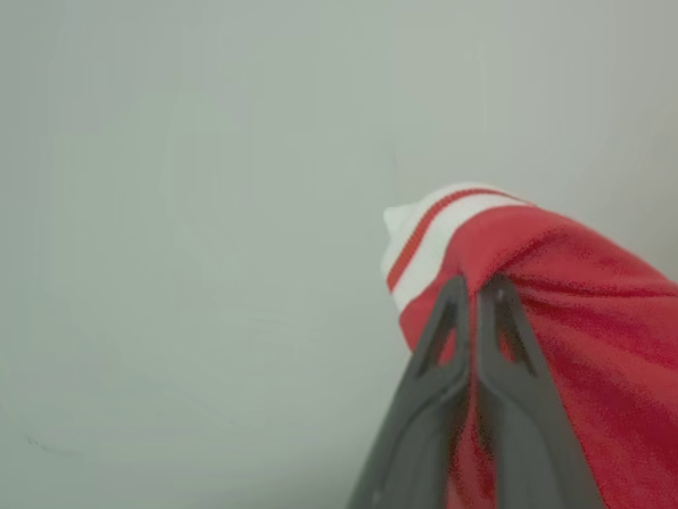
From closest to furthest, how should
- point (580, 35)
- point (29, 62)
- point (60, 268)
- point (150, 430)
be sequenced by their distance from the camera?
1. point (580, 35)
2. point (29, 62)
3. point (60, 268)
4. point (150, 430)

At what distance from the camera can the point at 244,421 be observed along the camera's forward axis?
0.446m

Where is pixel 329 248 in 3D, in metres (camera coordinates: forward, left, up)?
(0.386, 0.005, 0.004)

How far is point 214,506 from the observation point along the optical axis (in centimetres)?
48.3

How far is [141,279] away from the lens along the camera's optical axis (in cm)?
40.6

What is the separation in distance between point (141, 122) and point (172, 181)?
0.126 ft

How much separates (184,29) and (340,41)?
0.287ft

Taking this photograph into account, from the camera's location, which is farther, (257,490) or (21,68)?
(257,490)

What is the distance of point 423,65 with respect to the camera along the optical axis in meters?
0.335

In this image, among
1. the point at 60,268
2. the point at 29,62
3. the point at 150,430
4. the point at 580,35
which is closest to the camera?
the point at 580,35

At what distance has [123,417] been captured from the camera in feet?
1.481

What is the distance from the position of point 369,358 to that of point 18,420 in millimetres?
265

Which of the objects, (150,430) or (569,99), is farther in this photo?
(150,430)

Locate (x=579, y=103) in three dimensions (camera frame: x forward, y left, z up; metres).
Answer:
(0.332, -0.152, 0.098)

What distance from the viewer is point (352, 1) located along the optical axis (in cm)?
32.6

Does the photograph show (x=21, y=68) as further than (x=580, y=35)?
Yes

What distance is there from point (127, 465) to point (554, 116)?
0.415 meters

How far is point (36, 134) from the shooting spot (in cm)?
37.5

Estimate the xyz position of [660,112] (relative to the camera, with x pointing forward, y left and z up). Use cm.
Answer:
(32.8, -20.8, 9.5)

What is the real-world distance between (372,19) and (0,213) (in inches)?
10.39

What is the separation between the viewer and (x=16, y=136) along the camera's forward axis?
37.7cm

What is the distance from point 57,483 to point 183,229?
0.821 ft

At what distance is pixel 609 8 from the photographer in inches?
12.19
